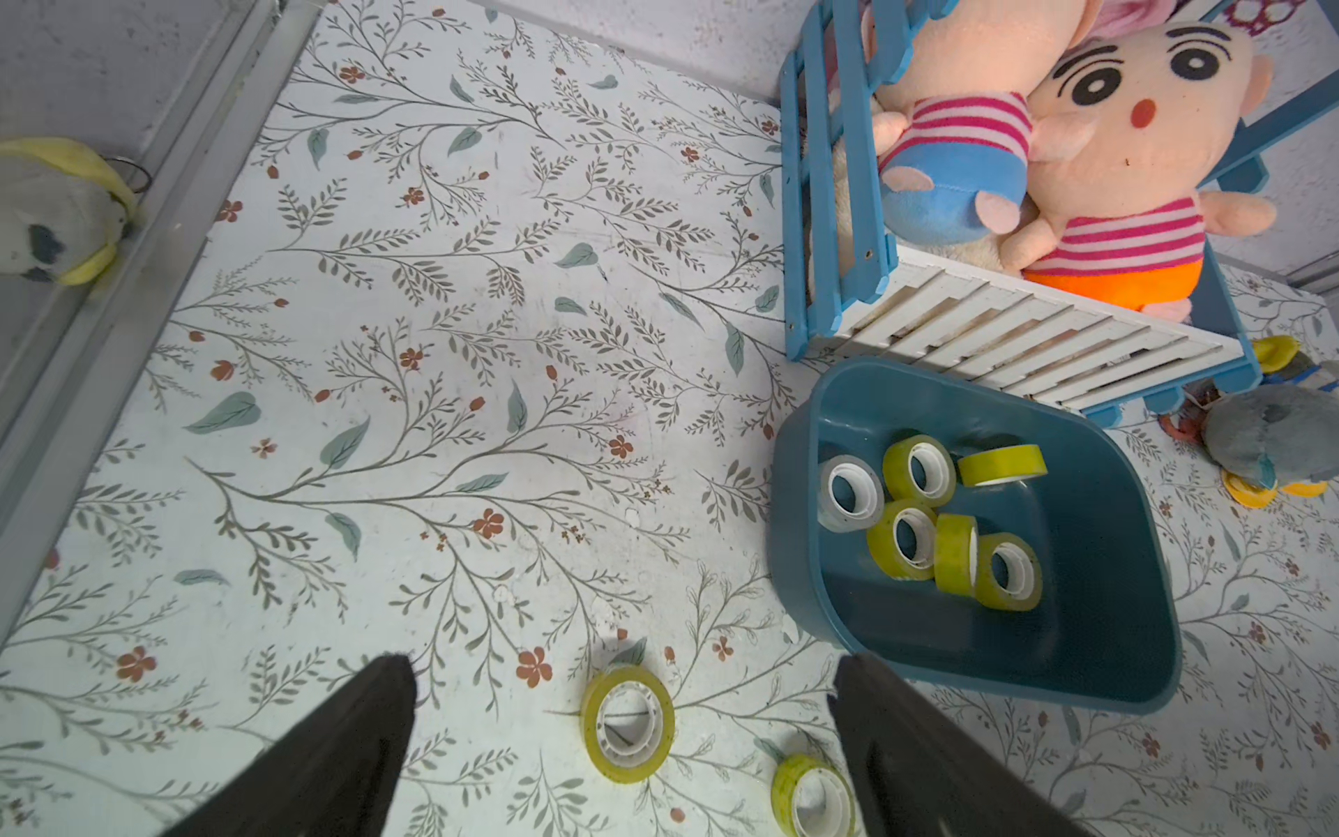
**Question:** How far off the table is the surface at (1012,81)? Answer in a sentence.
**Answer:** Its height is 12.9 centimeters.

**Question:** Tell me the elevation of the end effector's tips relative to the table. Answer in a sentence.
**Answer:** I'd estimate 17.8 centimeters.

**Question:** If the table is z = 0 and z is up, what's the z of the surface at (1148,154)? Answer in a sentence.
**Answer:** It's 13.9 centimeters up.

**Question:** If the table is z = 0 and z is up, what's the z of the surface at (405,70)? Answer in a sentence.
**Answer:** Its height is 0.0 centimeters.

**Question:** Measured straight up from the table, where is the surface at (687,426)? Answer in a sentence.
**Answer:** It's 0.0 centimeters up.

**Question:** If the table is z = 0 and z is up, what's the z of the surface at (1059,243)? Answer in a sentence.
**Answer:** It's 7.9 centimeters up.

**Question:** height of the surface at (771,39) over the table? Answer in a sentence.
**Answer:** It's 2.3 centimeters up.

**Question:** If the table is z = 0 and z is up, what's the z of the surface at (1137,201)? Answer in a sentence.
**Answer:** It's 12.0 centimeters up.

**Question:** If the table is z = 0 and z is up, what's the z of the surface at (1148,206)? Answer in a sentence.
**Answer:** It's 12.0 centimeters up.

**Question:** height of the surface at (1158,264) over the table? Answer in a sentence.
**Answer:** Its height is 10.6 centimeters.

